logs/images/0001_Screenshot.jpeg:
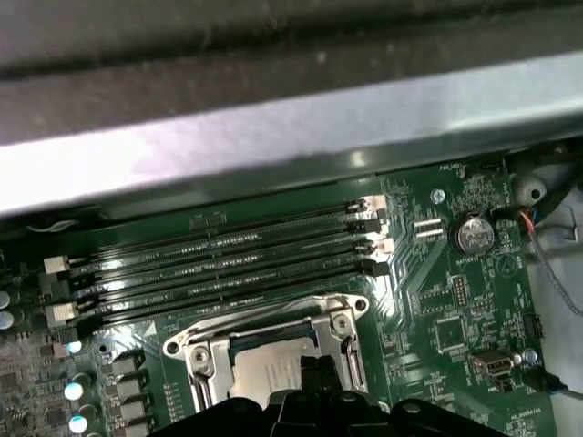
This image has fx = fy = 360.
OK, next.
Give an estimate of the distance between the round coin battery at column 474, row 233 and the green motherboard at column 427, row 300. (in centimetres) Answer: 4.2 centimeters.
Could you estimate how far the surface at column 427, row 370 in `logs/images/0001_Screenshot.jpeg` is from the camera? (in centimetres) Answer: 18.8 centimeters.
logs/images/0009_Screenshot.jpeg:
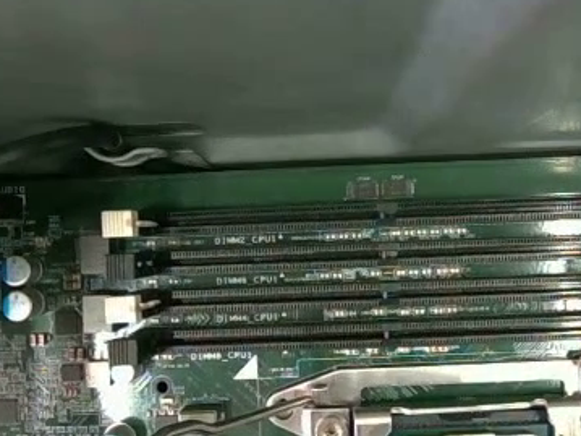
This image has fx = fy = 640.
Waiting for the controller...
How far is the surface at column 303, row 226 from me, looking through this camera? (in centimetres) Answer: 16.7 centimeters.
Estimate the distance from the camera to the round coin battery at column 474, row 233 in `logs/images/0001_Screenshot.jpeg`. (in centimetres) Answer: 18.6 centimeters.
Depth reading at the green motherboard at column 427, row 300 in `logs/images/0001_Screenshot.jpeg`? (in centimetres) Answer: 18.8 centimeters.
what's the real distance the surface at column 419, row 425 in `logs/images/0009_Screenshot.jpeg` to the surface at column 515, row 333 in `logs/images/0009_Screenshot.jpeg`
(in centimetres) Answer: 3.4 centimeters.
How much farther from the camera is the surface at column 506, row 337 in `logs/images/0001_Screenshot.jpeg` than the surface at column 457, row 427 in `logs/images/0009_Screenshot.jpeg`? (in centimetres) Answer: 3.5 centimeters.
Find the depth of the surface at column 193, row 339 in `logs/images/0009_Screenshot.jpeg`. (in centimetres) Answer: 16.9 centimeters.
